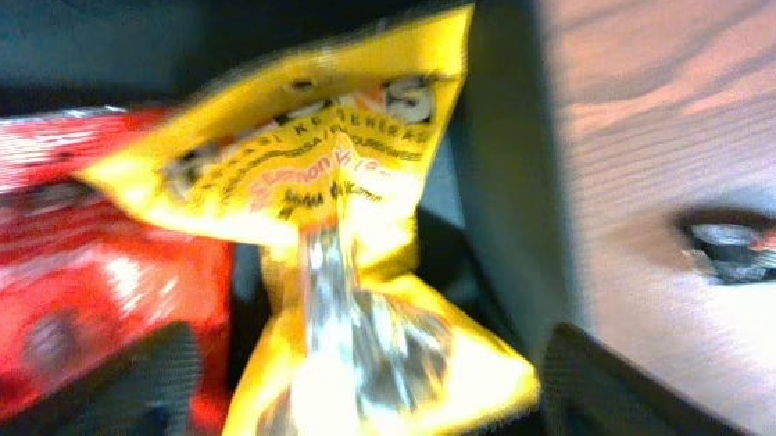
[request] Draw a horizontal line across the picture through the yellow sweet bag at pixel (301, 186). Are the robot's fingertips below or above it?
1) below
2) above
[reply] 1) below
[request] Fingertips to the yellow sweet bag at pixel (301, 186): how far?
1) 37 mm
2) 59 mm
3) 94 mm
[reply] 2) 59 mm
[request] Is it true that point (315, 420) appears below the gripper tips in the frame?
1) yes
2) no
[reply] 1) yes
